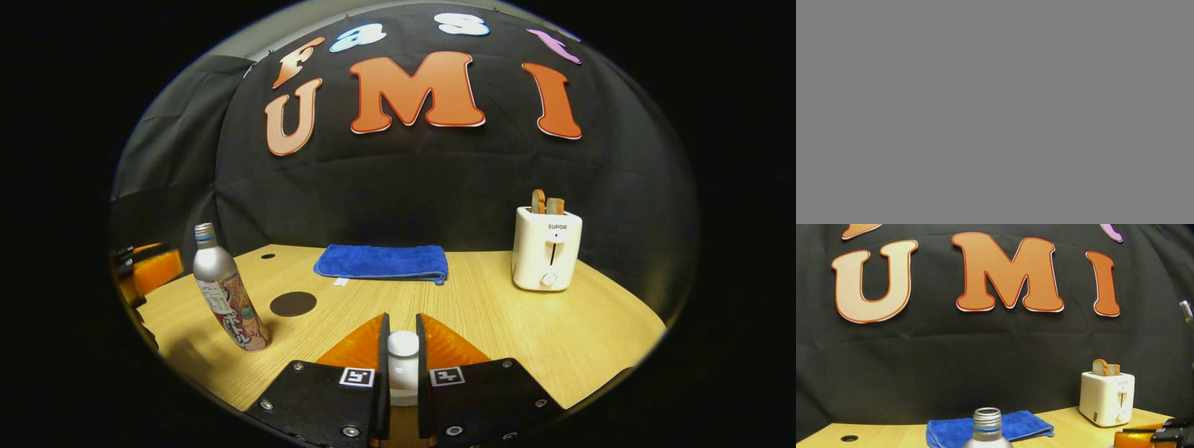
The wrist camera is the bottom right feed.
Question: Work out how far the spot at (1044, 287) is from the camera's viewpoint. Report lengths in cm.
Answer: about 62.6 centimetres

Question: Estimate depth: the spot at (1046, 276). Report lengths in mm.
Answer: about 631 millimetres

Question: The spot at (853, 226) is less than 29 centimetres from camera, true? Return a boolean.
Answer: false

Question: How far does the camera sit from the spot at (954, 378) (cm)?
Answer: about 54.9 centimetres

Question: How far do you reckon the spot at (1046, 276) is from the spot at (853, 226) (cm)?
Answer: about 65.8 centimetres

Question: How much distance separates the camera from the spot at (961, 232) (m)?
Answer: about 0.579 metres

